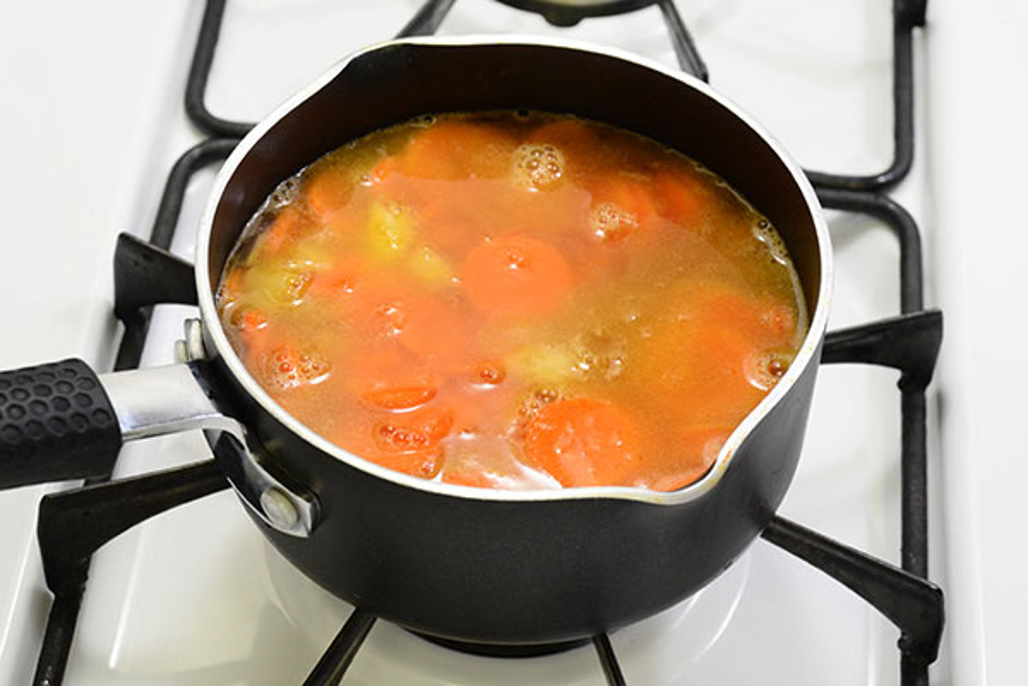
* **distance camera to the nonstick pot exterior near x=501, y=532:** 60.3 cm
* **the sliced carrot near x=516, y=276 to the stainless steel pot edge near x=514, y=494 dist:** 11.0 cm
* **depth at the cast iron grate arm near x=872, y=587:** 68.5 cm
